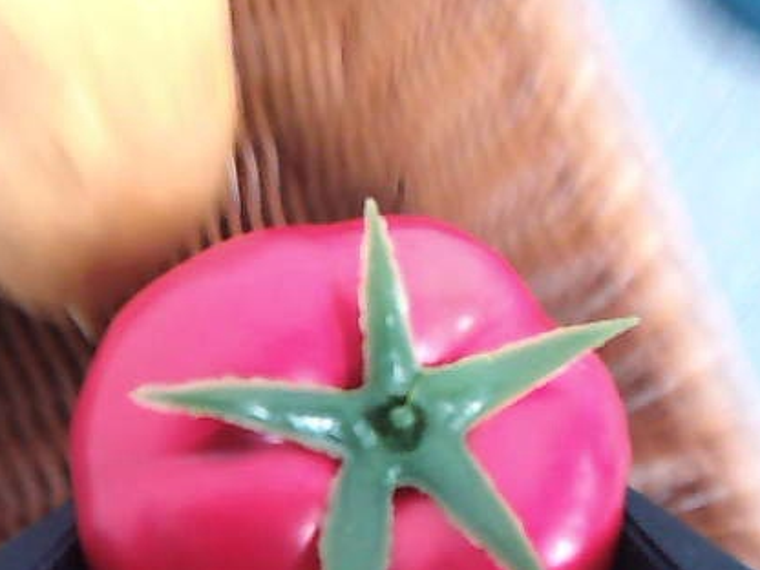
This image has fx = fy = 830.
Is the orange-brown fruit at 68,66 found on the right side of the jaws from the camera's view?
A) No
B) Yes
A
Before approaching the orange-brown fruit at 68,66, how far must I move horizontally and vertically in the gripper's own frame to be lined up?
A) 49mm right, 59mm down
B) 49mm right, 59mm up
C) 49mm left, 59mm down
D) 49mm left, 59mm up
D
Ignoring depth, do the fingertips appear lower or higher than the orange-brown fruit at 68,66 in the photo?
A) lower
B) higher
A
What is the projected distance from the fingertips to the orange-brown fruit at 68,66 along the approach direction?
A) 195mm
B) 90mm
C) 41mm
C
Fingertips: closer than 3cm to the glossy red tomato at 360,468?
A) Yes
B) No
A
